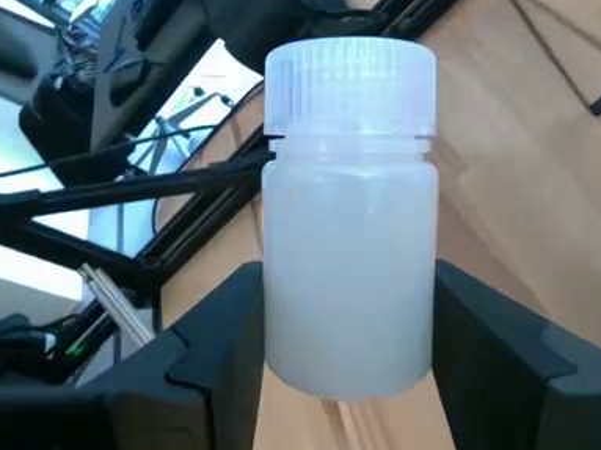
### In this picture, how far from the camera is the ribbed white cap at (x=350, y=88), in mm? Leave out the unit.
87

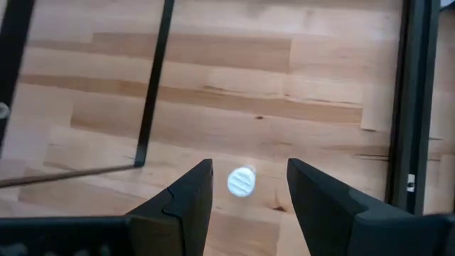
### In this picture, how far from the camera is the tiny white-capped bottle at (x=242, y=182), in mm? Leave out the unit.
226

